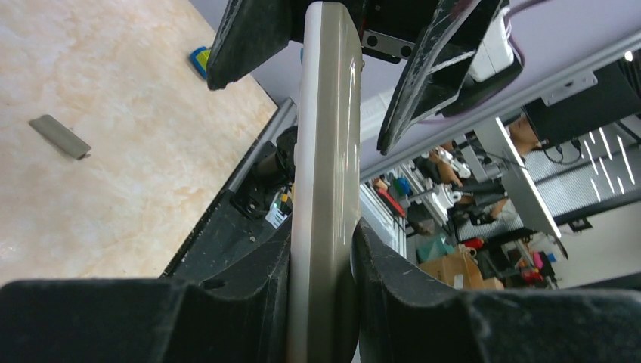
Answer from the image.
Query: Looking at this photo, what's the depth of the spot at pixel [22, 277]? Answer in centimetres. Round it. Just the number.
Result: 29
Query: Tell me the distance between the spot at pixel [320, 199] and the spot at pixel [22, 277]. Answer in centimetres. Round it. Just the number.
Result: 34
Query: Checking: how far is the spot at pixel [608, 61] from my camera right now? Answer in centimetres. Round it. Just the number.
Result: 66
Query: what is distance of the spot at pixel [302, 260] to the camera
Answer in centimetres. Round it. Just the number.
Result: 9
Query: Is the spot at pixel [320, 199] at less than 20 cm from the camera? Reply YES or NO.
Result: YES
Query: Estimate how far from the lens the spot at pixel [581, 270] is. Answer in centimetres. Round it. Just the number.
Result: 399
